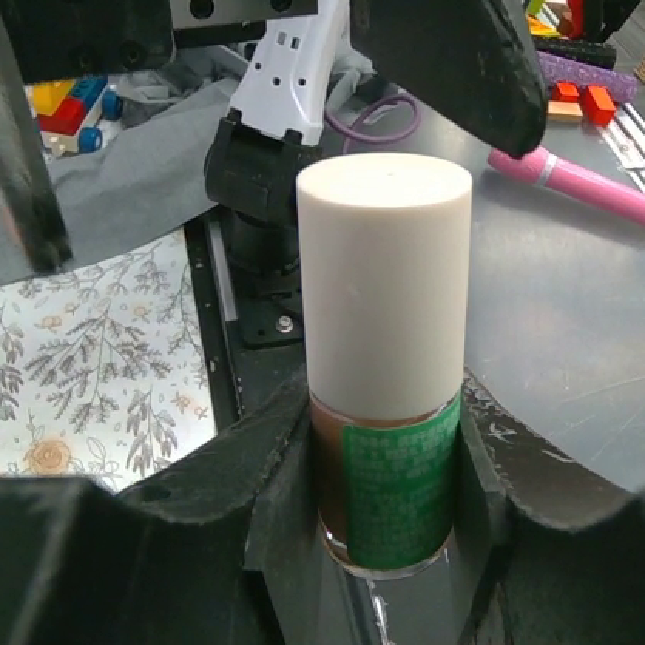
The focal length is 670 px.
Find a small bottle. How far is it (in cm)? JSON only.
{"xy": [380, 199], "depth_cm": 8.2}
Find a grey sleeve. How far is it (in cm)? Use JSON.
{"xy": [130, 189], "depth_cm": 58.8}
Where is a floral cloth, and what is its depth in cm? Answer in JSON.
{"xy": [34, 377], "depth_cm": 49.5}
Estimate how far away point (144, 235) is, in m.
0.600
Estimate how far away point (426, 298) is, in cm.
8.8
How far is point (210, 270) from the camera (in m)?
0.595
